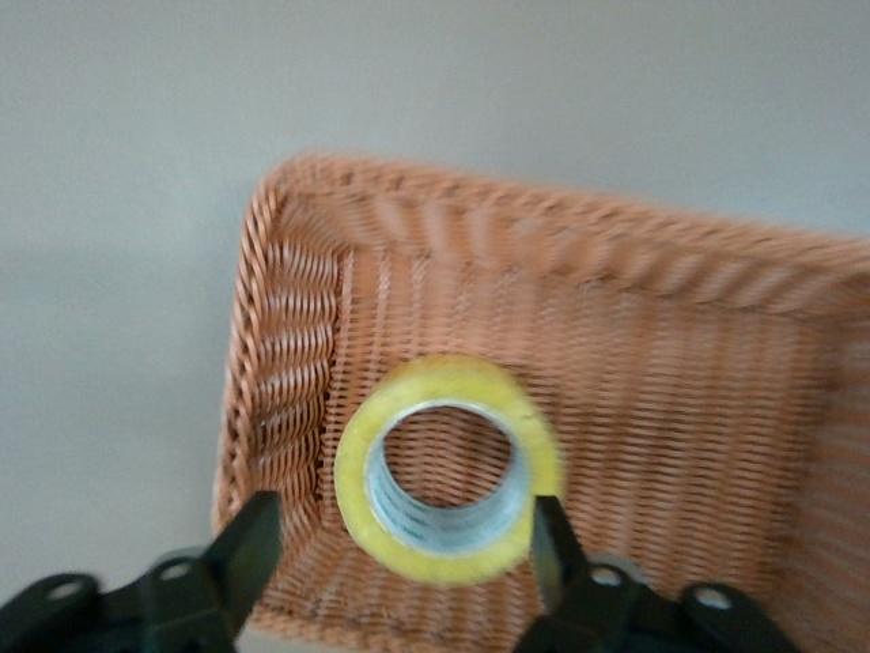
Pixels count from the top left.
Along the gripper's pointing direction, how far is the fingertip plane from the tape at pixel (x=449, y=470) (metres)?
0.153 m
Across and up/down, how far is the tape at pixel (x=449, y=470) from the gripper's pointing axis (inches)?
Right 0.6 in and down 1.4 in
